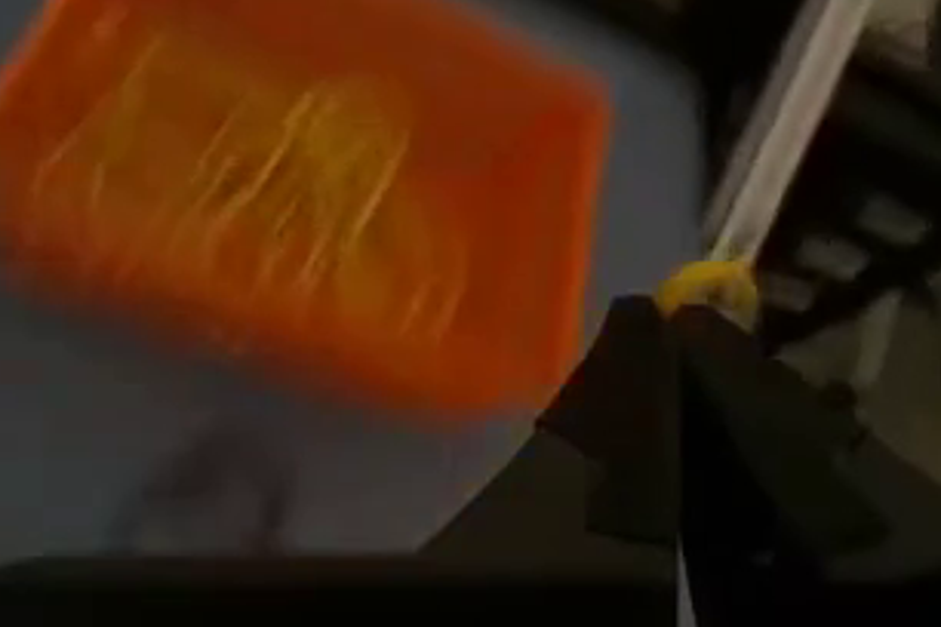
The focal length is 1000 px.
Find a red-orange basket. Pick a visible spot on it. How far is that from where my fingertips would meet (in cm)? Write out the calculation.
Where the fingertips would meet: pixel (682, 358), depth ≈ 11.0 cm
Red-orange basket: pixel (272, 158), depth ≈ 28.7 cm
Ahead = object depth - fingertip depth = 28.7 - 11.0 = 17.7 cm
Right of the fingertips ≈ -10.2 cm
Down from the fingertips ≈ -2.6 cm
Distance = sqrt(ahead^2 + right^2 + down^2) = sqrt(17.7^2 + (-10.2)^2 + (-2.6)^2) = 20.6 cm
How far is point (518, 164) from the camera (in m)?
0.326
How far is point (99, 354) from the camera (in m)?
0.258
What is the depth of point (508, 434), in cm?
31.5
